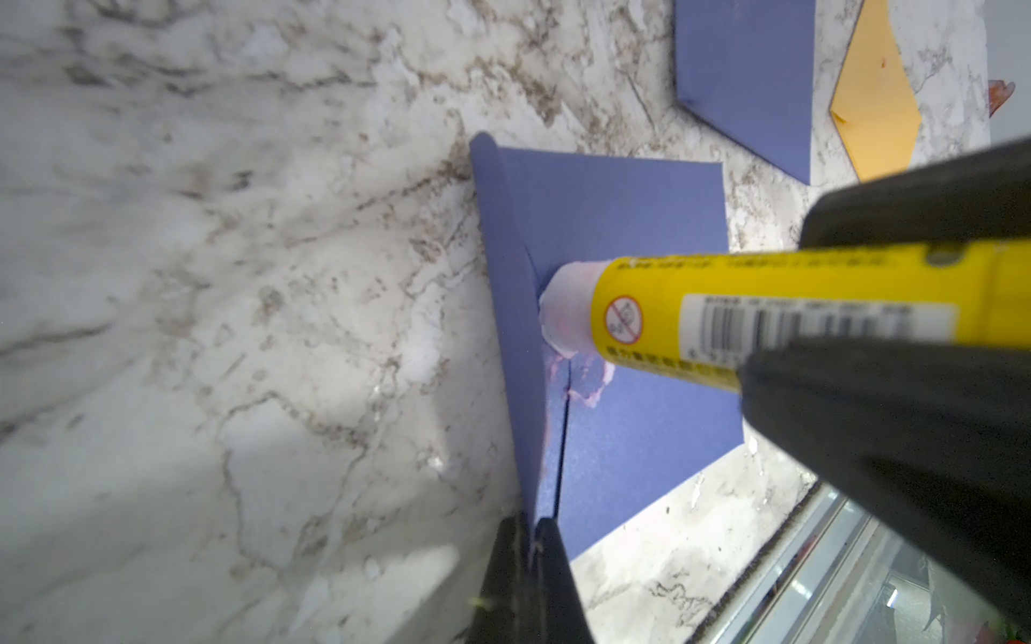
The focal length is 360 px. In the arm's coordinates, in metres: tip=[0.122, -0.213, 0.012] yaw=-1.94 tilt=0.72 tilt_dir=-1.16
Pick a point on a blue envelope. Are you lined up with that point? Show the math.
Blue envelope: at (613, 222)
Going straight down, the gripper lands at: (515, 527)
Offset right in the picture ≈ 0.031 m
Offset up in the picture ≈ 0.080 m
Picture right, in the arm's axes = (cos(yaw), sin(yaw)) = (cos(-1.94), sin(-1.94)) = (-0.361, -0.933)
Picture up, in the arm's axes = (-sin(yaw), cos(yaw)) = (0.933, -0.361)
Move = offset right × picture right + offset up × picture up = 0.031 × (-0.361, -0.933) + 0.080 × (0.933, -0.361) = (0.063, -0.058) m
Goal = tip + move = (0.122, -0.213) + (0.063, -0.058) = (0.185, -0.271) m
Distance to move = √(0.063² + (-0.058)²) = 0.086 m
Lined up (within 0.02 m)? 0.086 ≥ 0.02, so no
